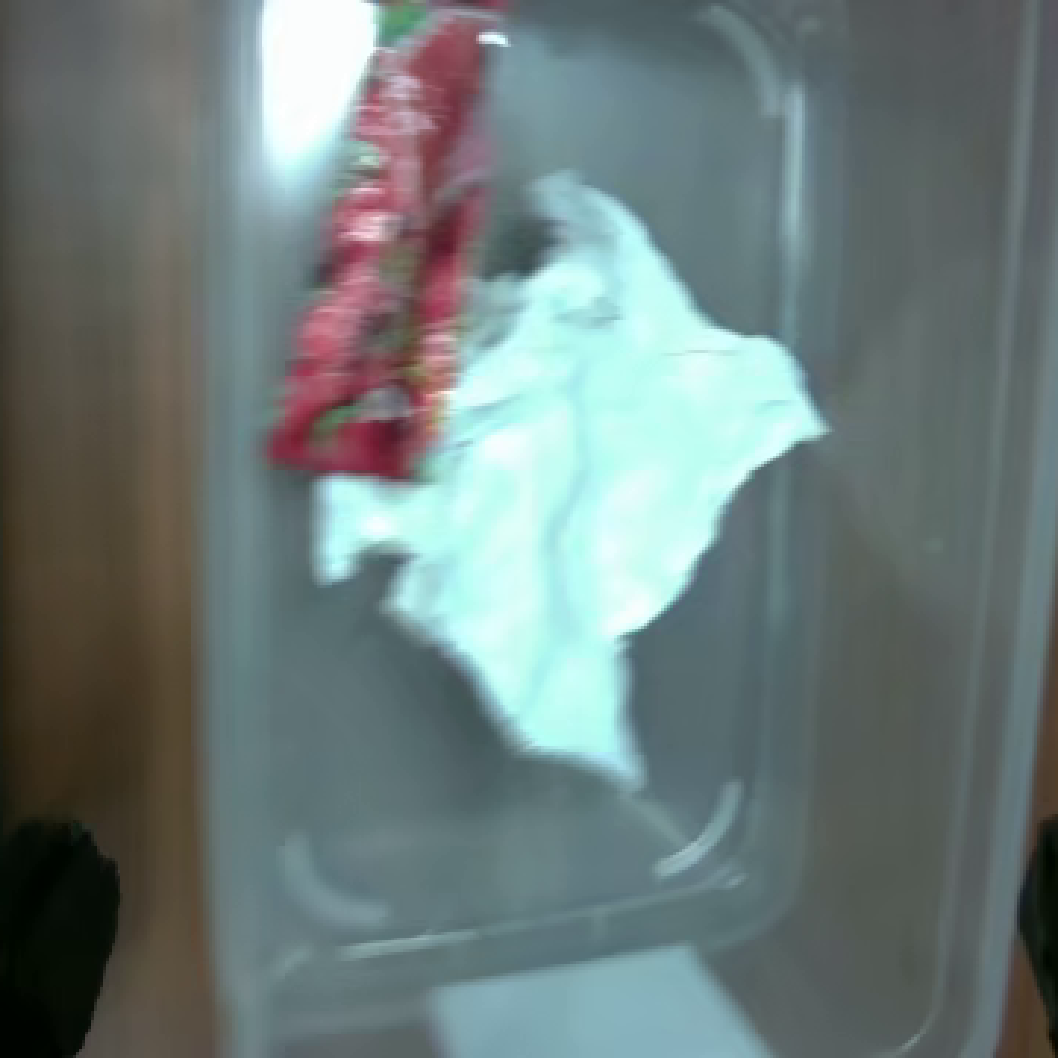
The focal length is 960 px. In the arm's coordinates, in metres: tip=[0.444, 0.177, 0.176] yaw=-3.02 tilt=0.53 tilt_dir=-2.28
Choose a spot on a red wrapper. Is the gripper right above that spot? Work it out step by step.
Red wrapper: at (380, 327)
Where the gripper would land: (301, 583)
Offset right in the image ≈ 0.018 m
Offset up in the image ≈ 0.068 m
Image right, in the arm's axes = (cos(yaw), sin(yaw)) = (cos(-3.02), sin(-3.02)) = (-0.993, -0.121)
Image up, in the arm's axes = (-sin(yaw), cos(yaw)) = (0.121, -0.993)
Move = offset right × image right + offset up × image up = 0.018 × (-0.993, -0.121) + 0.068 × (0.121, -0.993) = (-0.010, -0.070) m
Target = tip + move = (0.444, 0.177) + (-0.010, -0.070) = (0.434, 0.107) m
Distance to move = √((-0.010)² + (-0.070)²) = 0.071 m
Lined up (within 0.02 m)? 0.071 ≥ 0.02, so no
